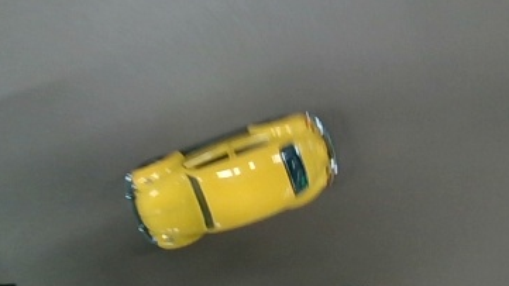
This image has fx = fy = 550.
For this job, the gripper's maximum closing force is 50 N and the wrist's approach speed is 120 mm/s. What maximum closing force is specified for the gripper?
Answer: 50 N
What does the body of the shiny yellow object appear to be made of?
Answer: Painted metal or plastic
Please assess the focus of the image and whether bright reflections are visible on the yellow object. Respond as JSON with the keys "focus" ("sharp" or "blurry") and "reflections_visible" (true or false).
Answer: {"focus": "blurry", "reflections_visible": true}
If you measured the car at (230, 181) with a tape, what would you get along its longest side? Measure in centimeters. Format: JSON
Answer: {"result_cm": 10.8}
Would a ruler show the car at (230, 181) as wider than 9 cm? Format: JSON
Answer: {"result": false}
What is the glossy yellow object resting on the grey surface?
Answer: A toy car
